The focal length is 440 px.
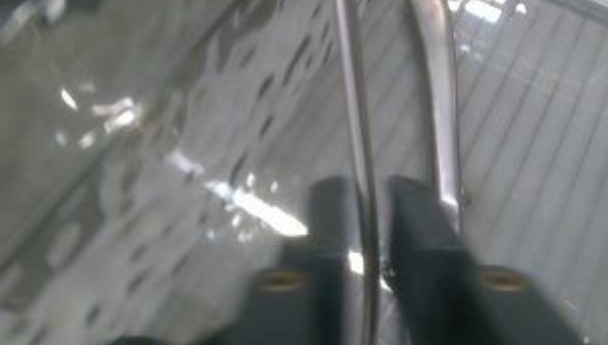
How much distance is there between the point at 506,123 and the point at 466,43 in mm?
42

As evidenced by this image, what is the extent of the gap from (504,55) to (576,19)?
4.3 centimetres

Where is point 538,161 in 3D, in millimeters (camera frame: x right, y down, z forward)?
(93, -4, 168)

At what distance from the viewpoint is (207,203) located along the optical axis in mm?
164

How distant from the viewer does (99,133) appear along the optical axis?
14.8cm

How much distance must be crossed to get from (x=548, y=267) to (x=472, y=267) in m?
0.099

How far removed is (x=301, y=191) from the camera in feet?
0.547

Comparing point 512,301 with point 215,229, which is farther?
point 215,229

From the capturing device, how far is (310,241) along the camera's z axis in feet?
0.264

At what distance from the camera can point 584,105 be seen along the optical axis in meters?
0.177

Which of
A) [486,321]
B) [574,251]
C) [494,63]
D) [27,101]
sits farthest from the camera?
[494,63]

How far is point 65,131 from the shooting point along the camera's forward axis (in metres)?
0.135

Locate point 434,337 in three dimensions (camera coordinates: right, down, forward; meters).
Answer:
(0.024, 0.030, 0.077)

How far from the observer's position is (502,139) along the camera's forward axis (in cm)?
17.2

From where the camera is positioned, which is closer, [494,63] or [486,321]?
[486,321]

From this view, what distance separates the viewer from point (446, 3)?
0.632 feet

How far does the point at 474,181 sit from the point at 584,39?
0.093 m

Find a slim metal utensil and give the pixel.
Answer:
(352,93)
